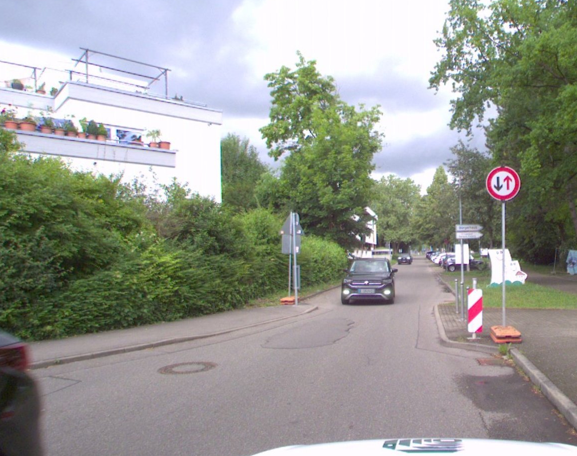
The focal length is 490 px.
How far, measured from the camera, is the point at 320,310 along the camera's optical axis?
48.3 ft

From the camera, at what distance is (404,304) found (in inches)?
611

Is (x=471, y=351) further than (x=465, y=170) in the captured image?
No

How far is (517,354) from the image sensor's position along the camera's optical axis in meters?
6.30

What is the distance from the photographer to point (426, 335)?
352 inches

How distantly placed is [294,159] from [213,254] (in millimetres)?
19901

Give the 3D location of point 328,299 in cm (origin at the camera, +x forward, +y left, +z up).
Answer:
(1840, -159, -264)

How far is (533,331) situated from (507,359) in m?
1.98

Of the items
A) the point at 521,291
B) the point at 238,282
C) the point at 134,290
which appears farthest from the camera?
the point at 521,291

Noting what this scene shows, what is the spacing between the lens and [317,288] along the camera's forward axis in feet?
70.0

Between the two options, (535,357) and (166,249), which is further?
(166,249)

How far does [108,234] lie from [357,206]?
24422mm

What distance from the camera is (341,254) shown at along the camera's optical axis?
93.2 ft

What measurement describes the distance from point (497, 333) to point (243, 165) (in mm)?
34196

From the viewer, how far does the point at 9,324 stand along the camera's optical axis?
9.67ft

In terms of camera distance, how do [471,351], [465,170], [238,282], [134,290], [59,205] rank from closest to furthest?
[471,351] < [59,205] < [134,290] < [238,282] < [465,170]

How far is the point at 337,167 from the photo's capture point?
3331cm

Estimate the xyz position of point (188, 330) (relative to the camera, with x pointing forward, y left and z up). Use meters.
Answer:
(10.97, 1.95, -2.14)

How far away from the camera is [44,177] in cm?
1057

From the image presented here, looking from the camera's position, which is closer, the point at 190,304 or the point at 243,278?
the point at 190,304

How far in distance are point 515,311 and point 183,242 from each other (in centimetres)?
910

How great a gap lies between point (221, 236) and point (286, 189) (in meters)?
19.1

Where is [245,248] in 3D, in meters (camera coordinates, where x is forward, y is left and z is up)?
(15.42, 1.12, -0.62)
